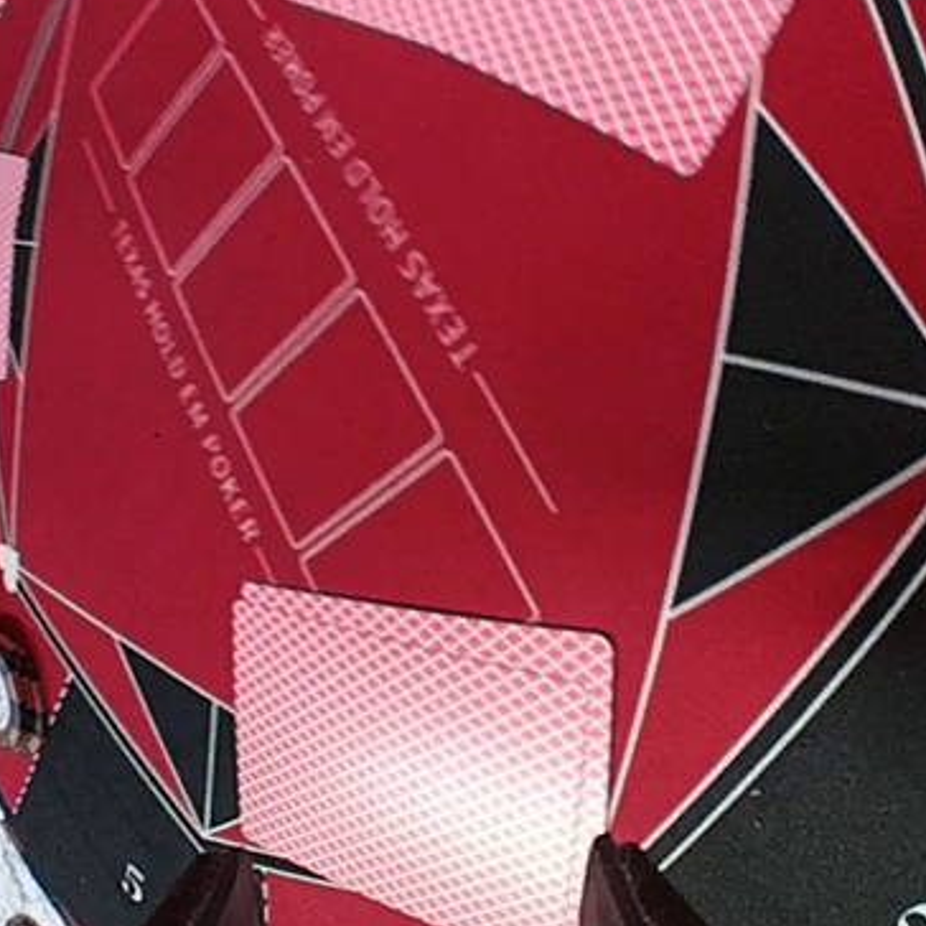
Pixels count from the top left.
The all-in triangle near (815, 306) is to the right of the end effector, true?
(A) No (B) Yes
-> B
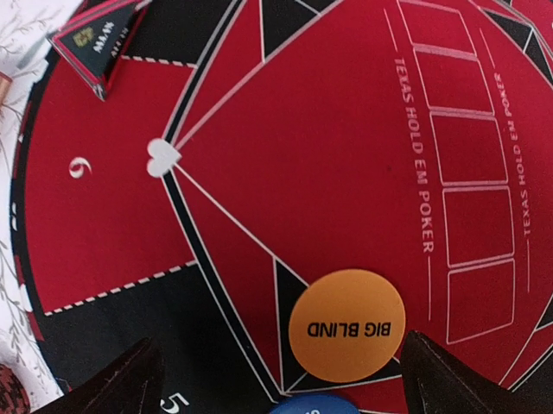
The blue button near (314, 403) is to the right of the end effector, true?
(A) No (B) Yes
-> B
